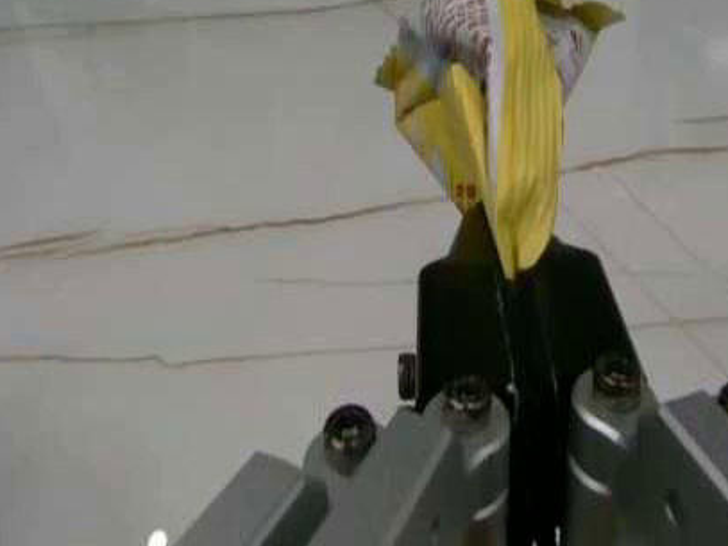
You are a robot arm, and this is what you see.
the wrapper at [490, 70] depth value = 5 inches
